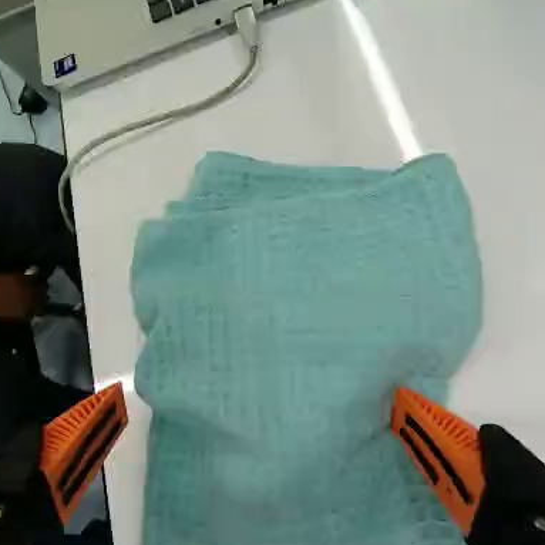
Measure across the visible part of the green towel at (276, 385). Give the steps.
Physical span ≈ 15.8 cm
Endpoints: (137, 388), (449, 382)
Span in the image = √((449 − 137)² + (388 − 382)²) = 312 px
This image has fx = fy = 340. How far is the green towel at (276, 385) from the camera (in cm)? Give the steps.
Distance from the camera = focal length × physical span / span in the image = 340 × 15.8 / 312 = 17.2 cm
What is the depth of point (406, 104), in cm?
21.6
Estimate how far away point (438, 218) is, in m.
0.178
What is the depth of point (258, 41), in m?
0.241
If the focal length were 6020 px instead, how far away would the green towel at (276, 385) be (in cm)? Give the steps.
Distance from the camera = focal length × physical span / span in the image = 6020 × 15.8 / 312 = 304.9 cm
